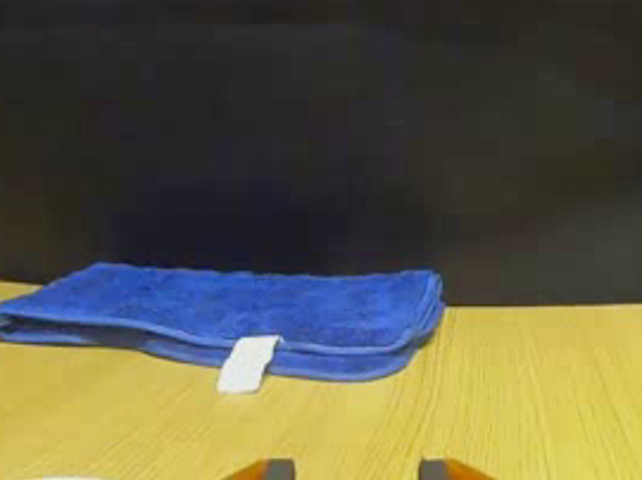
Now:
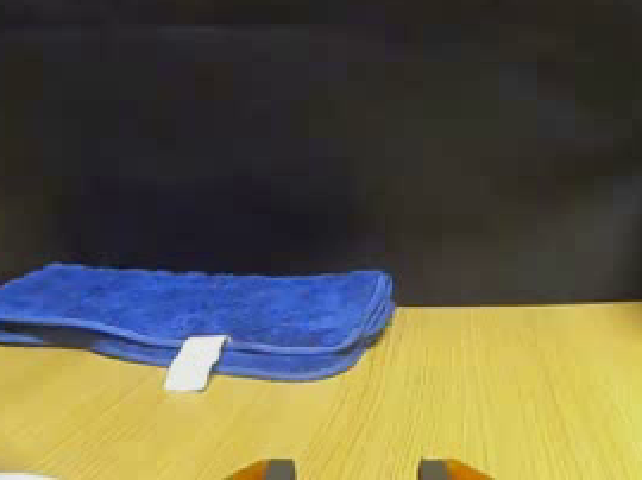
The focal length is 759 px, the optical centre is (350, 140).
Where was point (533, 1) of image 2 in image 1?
[586, 0]
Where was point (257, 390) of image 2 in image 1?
[311, 392]
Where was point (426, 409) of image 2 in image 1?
[481, 410]
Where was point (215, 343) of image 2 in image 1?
[267, 343]
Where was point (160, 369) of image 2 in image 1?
[212, 370]
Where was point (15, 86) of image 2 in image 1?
[63, 84]
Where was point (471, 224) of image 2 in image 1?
[522, 224]
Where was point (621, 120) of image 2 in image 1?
out of view
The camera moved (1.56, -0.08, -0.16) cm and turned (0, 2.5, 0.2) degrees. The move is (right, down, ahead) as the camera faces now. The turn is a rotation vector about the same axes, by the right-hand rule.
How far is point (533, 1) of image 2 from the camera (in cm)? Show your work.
In image 1: (586, 0)
Lens distortion: too large to triangulate
Depth by eye ~ 60.2 cm
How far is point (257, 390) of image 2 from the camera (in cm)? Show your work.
In image 1: (311, 392)
Lens distortion: too large to triangulate
Depth by eye ~ 48.4 cm
